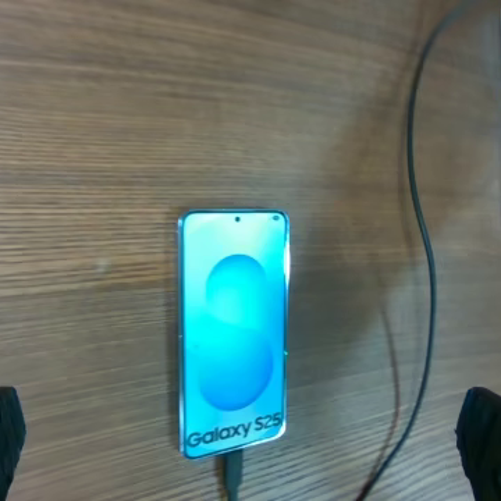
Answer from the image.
how far till the fingertips are even with the phone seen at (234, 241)
(Unit: centimetres) Round it.
approximately 16 centimetres
